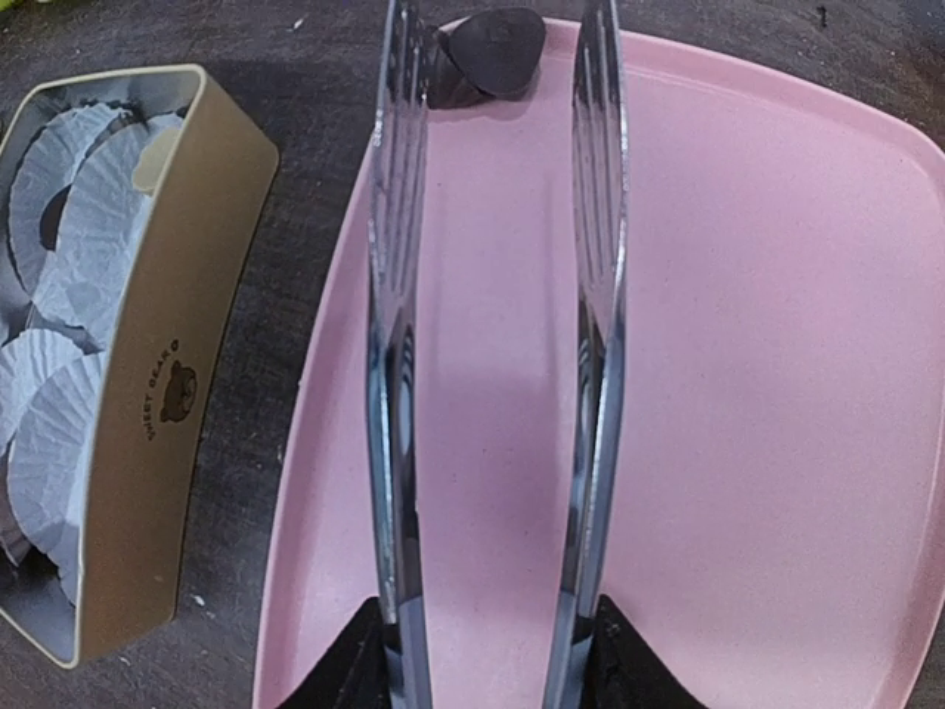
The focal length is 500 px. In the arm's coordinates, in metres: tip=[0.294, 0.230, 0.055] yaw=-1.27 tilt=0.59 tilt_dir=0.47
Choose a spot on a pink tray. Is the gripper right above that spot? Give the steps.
Pink tray: pixel (775, 560)
Spot straight below the gripper: (504, 567)
Gap right in the image: about 0.084 m
Gap up in the image: about -0.005 m
Image right, in the arm's axes = (cos(yaw), sin(yaw)) = (cos(-1.27), sin(-1.27)) = (0.296, -0.955)
Image up, in the arm's axes = (-sin(yaw), cos(yaw)) = (0.955, 0.296)
Move = gap right * image right + gap up * image up = 0.084 * (0.296, -0.955) + (-0.005) * (0.955, 0.296) = (0.020, -0.082) m
New position = tip + move = (0.294, 0.230) + (0.020, -0.082) = (0.314, 0.148) m
Length of the move = sqrt(0.020^2 + (-0.082)^2) = 0.084 m
Lined up (within 0.02 m)? 0.084 >= 0.02, so no
